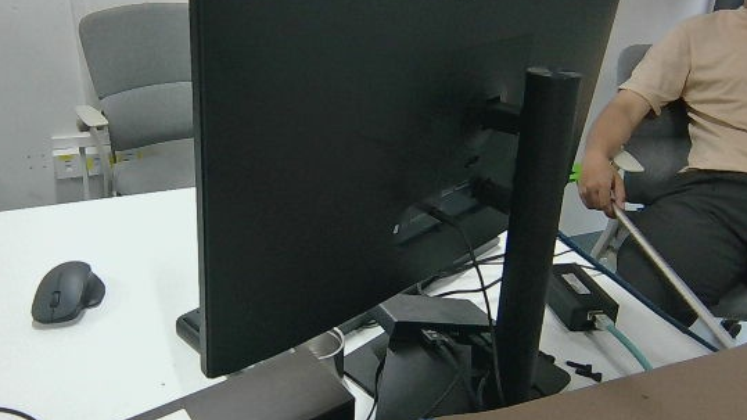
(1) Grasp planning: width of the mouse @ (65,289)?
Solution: 8.7 centimetres.
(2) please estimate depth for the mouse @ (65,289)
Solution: 75.4 centimetres.
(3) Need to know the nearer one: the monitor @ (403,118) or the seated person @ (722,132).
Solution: The monitor.
